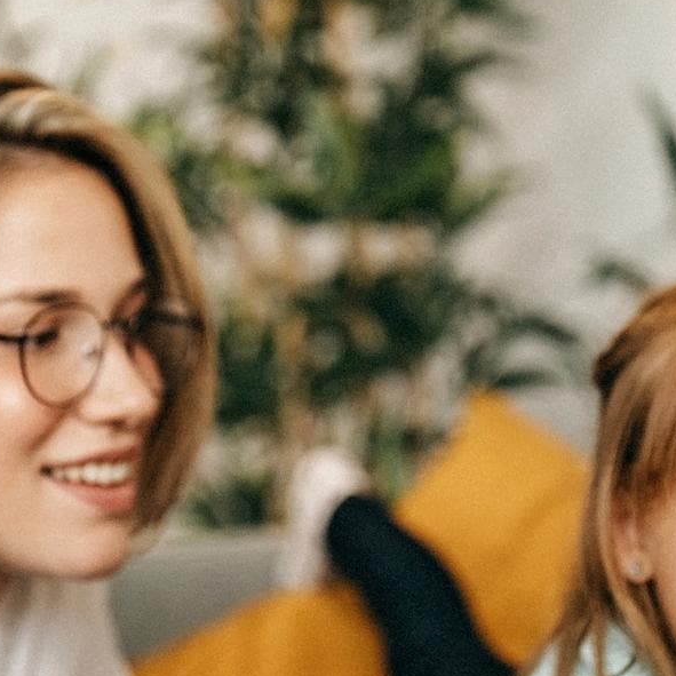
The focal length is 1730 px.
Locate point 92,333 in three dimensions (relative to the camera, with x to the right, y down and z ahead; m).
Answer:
(-0.17, 0.00, 1.18)

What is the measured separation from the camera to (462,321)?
2725 mm

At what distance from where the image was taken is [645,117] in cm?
282

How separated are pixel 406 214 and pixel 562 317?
72 cm

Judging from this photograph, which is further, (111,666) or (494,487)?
(494,487)

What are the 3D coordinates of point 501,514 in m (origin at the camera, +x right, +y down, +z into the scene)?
(0.17, 0.18, 1.82)

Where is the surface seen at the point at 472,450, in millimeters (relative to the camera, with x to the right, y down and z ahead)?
(150, 124, 1923)

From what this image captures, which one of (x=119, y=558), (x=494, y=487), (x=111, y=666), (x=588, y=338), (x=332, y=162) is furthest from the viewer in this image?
(x=588, y=338)

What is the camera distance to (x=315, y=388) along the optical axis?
265cm

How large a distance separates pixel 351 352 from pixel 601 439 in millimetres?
1417

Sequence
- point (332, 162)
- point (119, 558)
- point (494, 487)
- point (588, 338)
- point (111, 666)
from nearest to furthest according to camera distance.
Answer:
1. point (119, 558)
2. point (111, 666)
3. point (494, 487)
4. point (332, 162)
5. point (588, 338)

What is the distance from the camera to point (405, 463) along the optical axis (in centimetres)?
270

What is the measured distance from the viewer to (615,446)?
47.2 inches

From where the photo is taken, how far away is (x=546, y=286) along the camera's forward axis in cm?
327

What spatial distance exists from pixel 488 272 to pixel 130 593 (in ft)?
5.35

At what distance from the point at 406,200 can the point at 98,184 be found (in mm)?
1257

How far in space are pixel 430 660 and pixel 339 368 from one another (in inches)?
40.5

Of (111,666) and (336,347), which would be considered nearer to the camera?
(111,666)

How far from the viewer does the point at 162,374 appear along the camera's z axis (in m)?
1.34

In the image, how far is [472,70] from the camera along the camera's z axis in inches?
103

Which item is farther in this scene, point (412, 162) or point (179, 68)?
point (179, 68)

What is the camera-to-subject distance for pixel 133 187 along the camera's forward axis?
50.4 inches

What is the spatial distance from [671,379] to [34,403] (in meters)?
0.42
